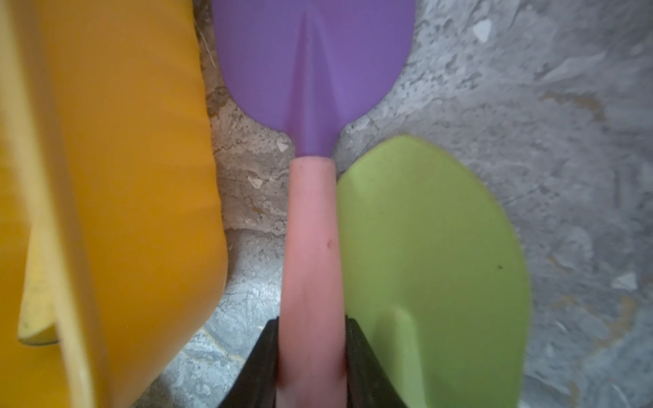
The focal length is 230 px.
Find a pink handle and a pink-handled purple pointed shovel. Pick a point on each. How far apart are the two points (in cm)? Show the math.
Pink handle: at (311, 378), depth ≈ 6.5 cm
Pink-handled purple pointed shovel: at (311, 57), depth ≈ 8.1 cm
Gap across the image ≈ 9.5 cm
Depth gap = 8.1 − 6.5 = 1.6 cm
Straight-line distance = √(gap across the image² + depth gap²) = √(9.5² + 1.6²) = 9.6 cm
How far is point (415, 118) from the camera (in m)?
0.083
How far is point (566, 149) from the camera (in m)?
0.073
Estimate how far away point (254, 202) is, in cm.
10.6
